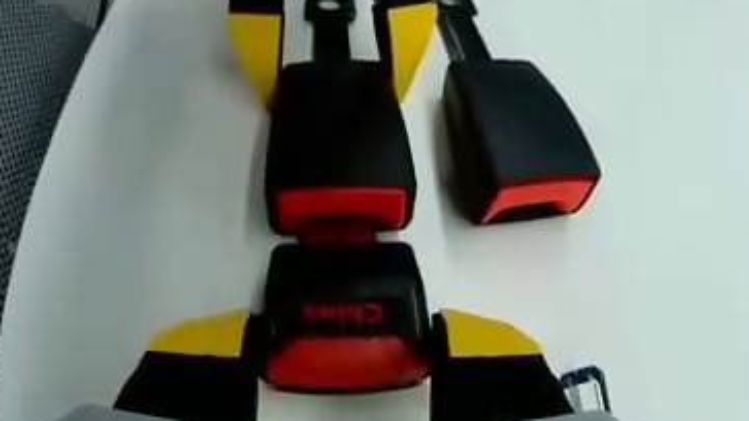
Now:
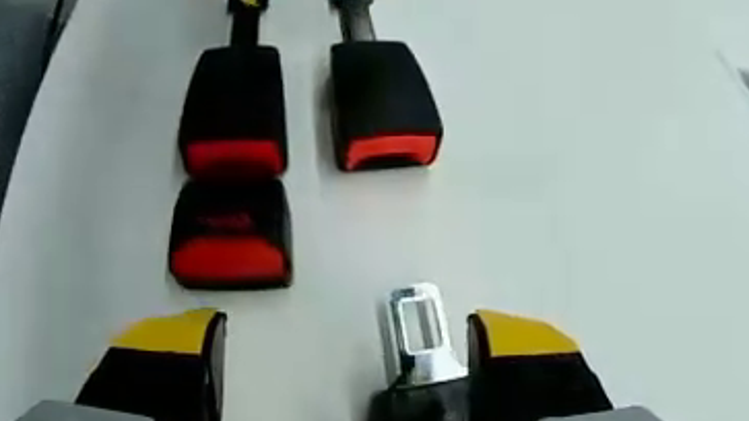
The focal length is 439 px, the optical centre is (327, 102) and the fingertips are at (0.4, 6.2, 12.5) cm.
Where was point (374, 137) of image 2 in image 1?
[521, 184]
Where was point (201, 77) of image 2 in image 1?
[286, 103]
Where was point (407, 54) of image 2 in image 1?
[539, 77]
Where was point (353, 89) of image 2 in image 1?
[492, 121]
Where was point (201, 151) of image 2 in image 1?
[296, 203]
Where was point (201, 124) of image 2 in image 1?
[292, 166]
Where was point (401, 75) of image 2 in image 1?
[539, 104]
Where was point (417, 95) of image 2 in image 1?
[564, 130]
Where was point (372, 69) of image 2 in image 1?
[507, 95]
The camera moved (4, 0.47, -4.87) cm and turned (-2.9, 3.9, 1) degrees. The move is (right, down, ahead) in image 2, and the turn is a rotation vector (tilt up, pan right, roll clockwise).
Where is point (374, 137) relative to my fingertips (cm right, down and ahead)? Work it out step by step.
Match in image 1: (521, 184)
Lens distortion: too large to triangulate
Depth by eye ≈ 20.1 cm
Right of the camera = (x - centre x) × depth / focal length = (374 - 327) × 20.1 / 439 = 2.2 cm
Down from the camera = (y - centre y) × depth / focal length = (137 - 102) × 20.1 / 439 = 1.6 cm
From the fingertips = (right, down, depth) - fingertips = (2.2, 1.6, 20.1) - (0.4, 6.2, 12.5) = (1.8, -4.6, 7.6) cm
Between the fingers? no
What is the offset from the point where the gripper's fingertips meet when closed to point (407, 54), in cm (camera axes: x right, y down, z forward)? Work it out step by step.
Match in image 1: (539, 77)
Lens distortion: too large to triangulate
Depth by eye ≈ 23.7 cm
Right of the camera = (x - centre x) × depth / focal length = (407 - 327) × 23.7 / 439 = 4.3 cm
Down from the camera = (y - centre y) × depth / focal length = (54 - 102) × 23.7 / 439 = -2.6 cm
From the fingertips = (right, down, depth) - fingertips = (4.3, -2.6, 23.7) - (0.4, 6.2, 12.5) = (3.9, -8.8, 11.2) cm
Between the fingers? no
